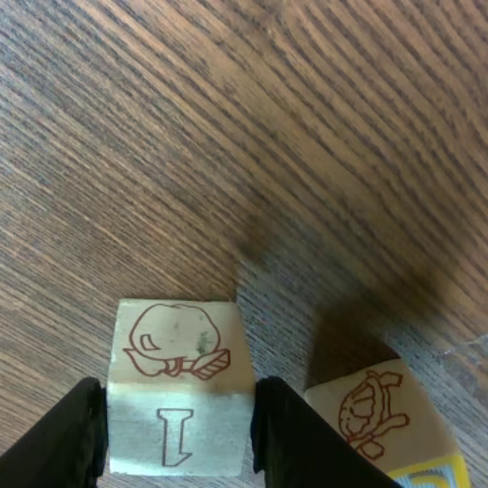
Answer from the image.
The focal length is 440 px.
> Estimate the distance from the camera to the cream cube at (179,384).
8.7 cm
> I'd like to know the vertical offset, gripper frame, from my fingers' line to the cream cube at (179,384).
up by 0.9 cm
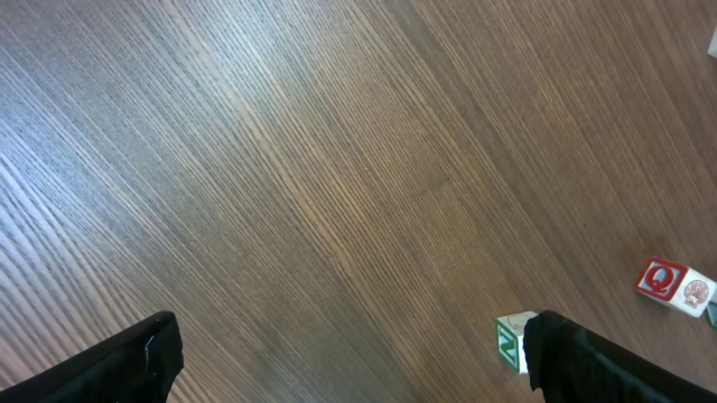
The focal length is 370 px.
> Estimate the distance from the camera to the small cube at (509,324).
26.4 cm
